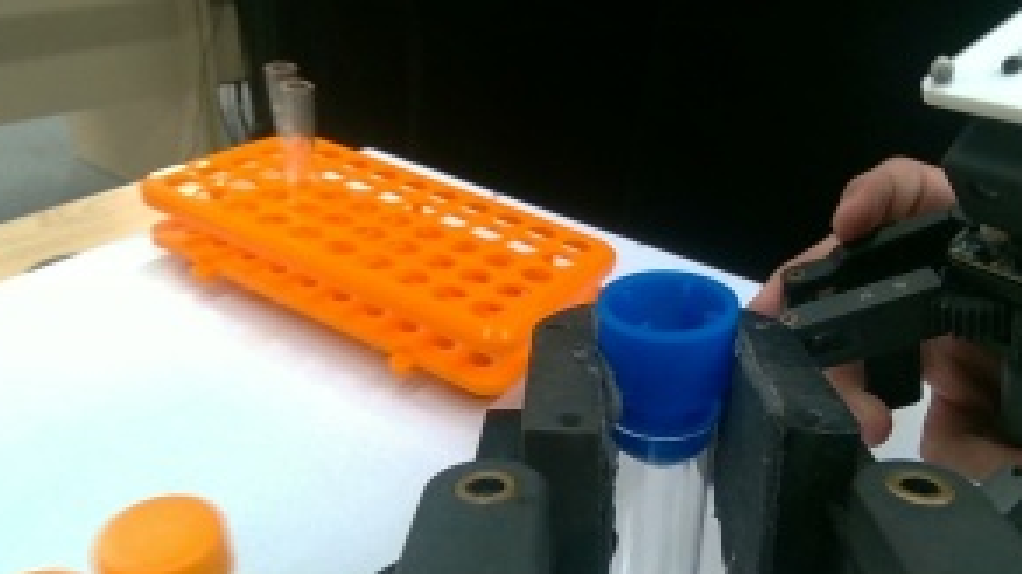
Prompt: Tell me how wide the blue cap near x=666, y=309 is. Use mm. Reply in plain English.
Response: 15 millimeters

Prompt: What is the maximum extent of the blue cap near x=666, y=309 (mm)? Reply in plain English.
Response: close to 27 millimeters

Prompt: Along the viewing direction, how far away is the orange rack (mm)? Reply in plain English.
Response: Depth: 381 millimeters.

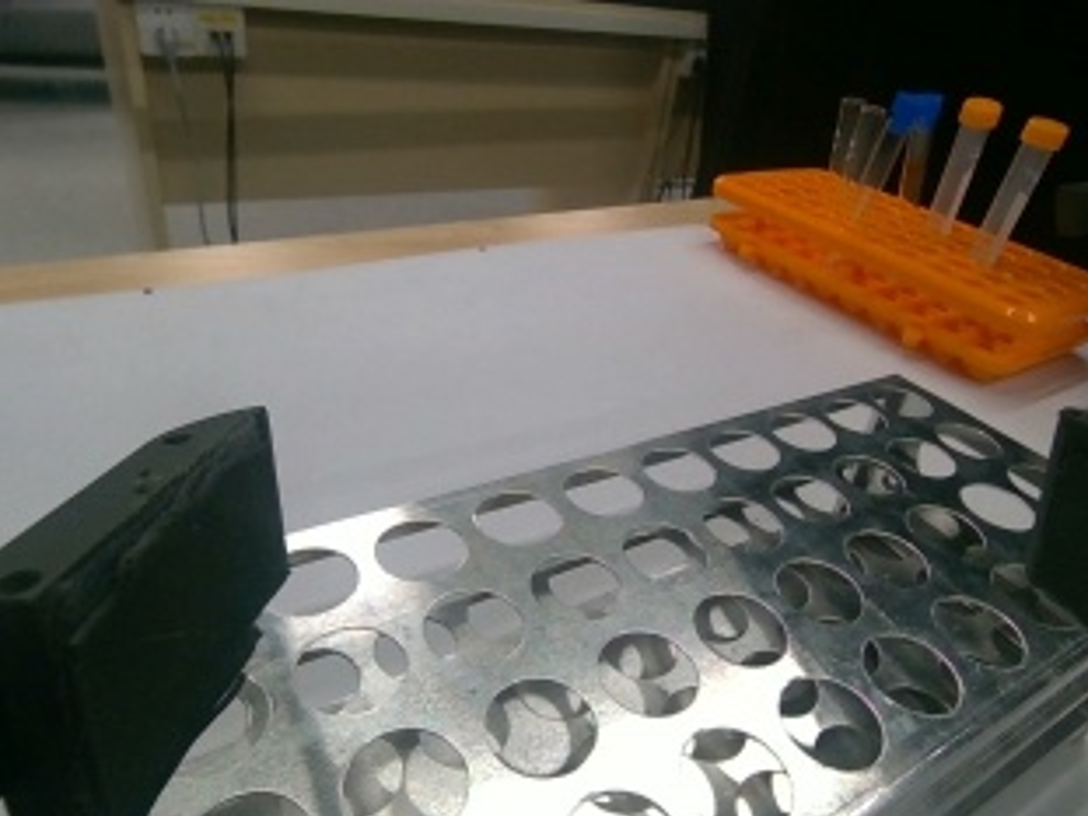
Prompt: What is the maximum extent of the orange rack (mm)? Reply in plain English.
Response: close to 235 millimeters

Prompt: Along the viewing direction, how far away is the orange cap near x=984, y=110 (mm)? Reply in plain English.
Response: Depth: 440 millimeters.

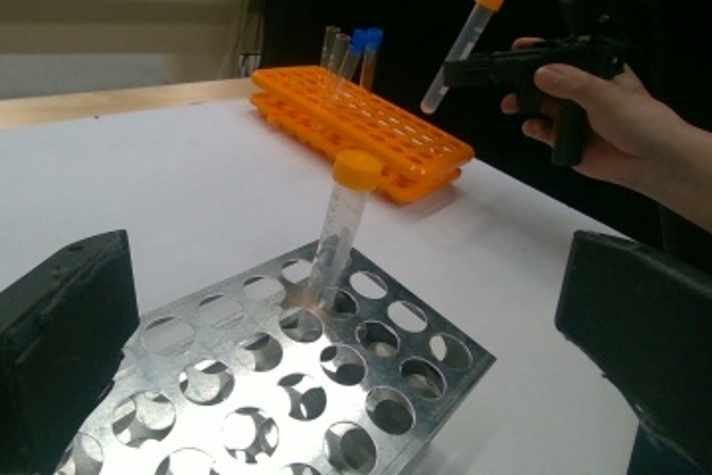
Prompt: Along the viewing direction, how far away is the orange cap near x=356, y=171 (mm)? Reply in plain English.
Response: Depth: 183 millimeters.

